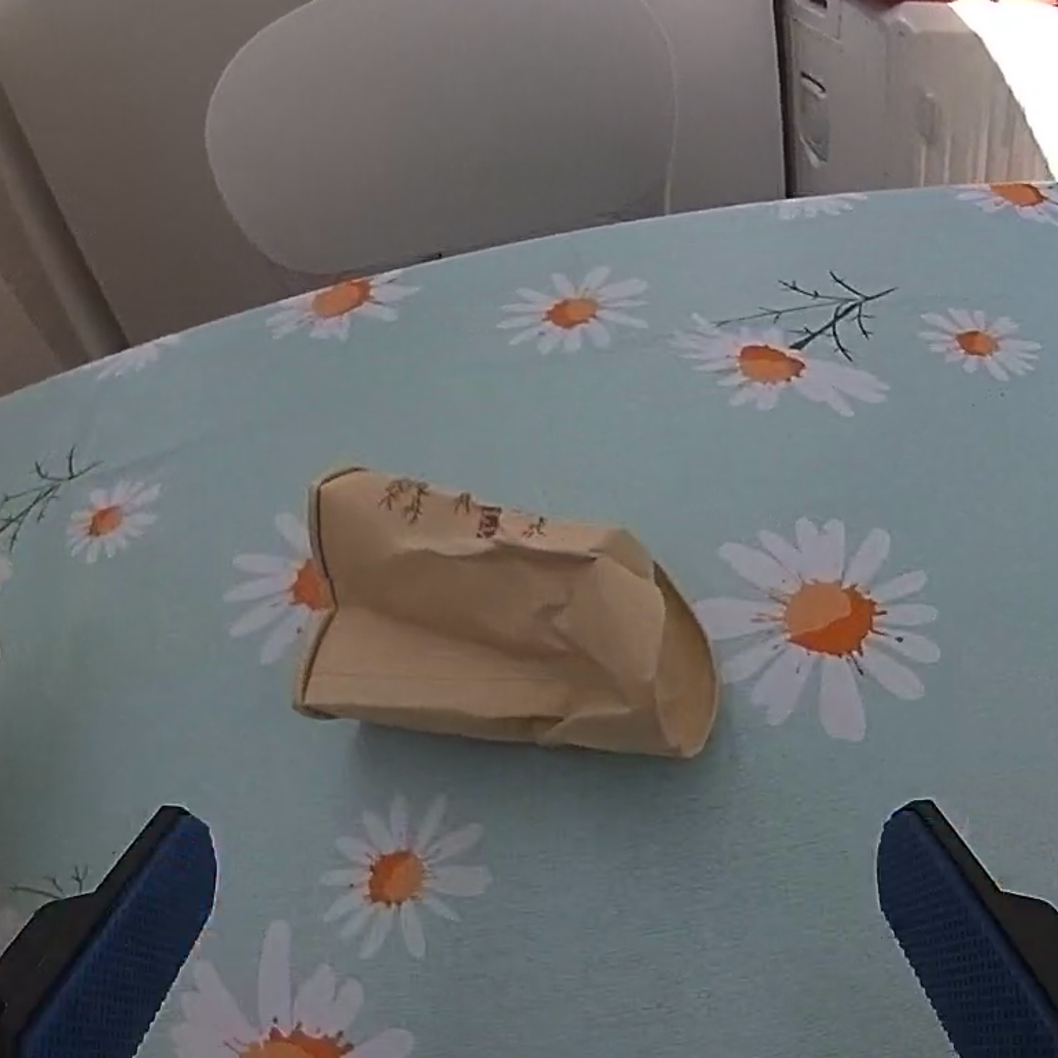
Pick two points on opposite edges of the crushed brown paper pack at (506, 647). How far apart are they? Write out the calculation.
Actual size ≈ 4.6 cm
Edges: (494, 738), (525, 511)
Size in pixels = √((525 − 494)² + (738 − 511)²) = 229 px
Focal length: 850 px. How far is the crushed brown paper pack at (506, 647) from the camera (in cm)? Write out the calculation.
Distance from the camera = focal length × actual size ÷ size in pixels = 850 × 4.6 ÷ 229 = 17.1 cm
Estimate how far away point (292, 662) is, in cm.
21.7
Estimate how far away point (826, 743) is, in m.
0.174
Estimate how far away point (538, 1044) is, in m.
0.146
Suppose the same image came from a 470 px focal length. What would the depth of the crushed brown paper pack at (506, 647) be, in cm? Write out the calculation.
Distance from the camera = focal length × actual size ÷ size in pixels = 470 × 4.6 ÷ 229 = 9.4 cm
